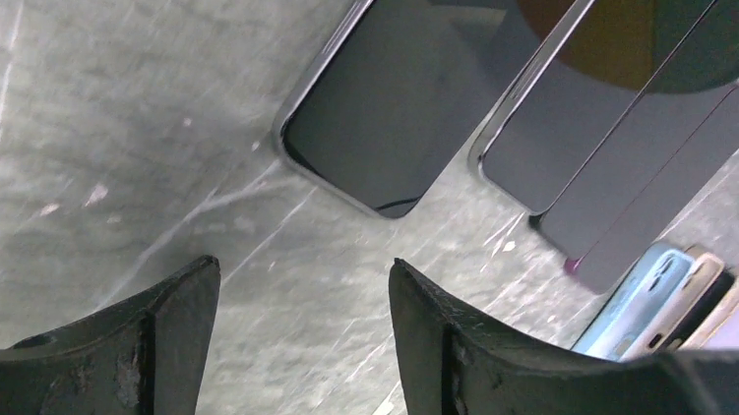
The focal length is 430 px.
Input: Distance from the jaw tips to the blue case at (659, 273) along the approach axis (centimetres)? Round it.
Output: ~11 cm
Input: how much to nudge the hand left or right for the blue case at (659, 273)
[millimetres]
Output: 296 mm to the right
